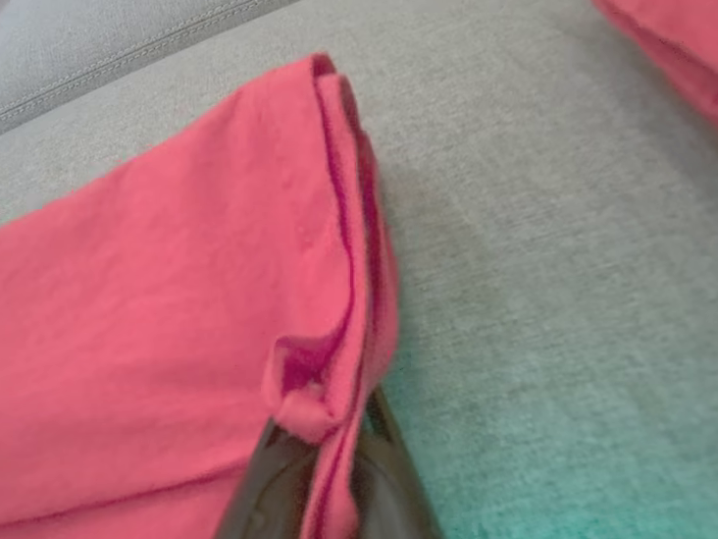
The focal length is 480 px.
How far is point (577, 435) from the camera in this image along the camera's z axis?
84 mm

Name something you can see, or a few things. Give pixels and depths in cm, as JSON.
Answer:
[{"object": "red cloth", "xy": [325, 404], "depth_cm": 8.1}]

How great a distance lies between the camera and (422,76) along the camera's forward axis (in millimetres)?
168

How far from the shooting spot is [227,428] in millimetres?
93

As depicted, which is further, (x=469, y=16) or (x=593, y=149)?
(x=469, y=16)

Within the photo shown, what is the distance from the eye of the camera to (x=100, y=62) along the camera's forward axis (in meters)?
0.412

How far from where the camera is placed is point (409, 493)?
0.214 ft

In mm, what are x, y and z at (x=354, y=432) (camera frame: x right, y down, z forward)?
(-1, 26, 75)

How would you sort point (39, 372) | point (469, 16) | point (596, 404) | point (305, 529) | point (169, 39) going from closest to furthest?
point (305, 529) < point (596, 404) < point (39, 372) < point (469, 16) < point (169, 39)

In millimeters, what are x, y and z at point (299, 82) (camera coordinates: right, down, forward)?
(-14, -42, 115)

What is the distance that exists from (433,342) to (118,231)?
85 mm

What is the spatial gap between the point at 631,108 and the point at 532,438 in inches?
3.71

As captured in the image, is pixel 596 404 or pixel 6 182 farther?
pixel 6 182

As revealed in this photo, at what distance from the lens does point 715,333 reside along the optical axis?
91 millimetres

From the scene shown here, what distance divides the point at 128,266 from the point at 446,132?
94 mm

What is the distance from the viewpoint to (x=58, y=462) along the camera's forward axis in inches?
3.80

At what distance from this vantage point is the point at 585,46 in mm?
157
